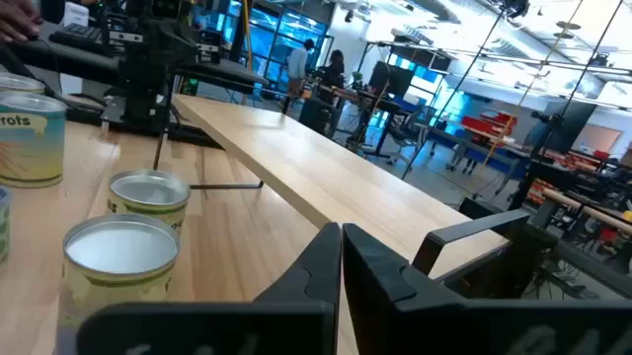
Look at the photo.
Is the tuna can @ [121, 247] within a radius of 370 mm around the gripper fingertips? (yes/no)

yes

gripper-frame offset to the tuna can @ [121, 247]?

136 mm left / 60 mm down / 84 mm forward

